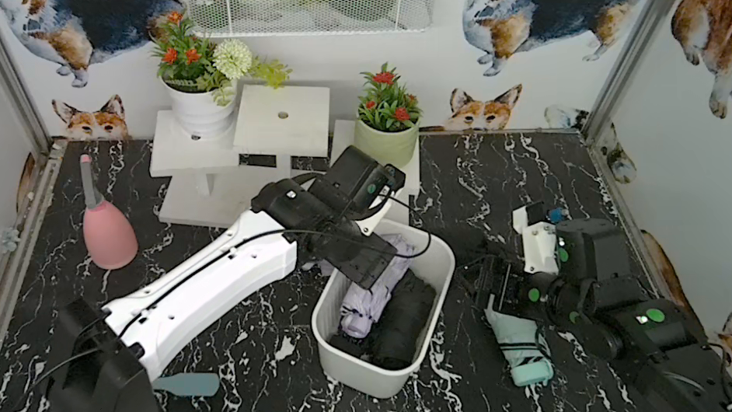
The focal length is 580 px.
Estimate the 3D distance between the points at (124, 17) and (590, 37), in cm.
87.4
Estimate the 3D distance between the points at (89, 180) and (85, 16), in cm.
32.4
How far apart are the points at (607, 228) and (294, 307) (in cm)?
52.3
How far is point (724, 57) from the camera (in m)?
0.92
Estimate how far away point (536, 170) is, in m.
1.18
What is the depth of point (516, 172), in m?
1.18
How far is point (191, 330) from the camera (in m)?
0.50
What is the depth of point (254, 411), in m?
0.87
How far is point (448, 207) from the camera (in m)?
1.14
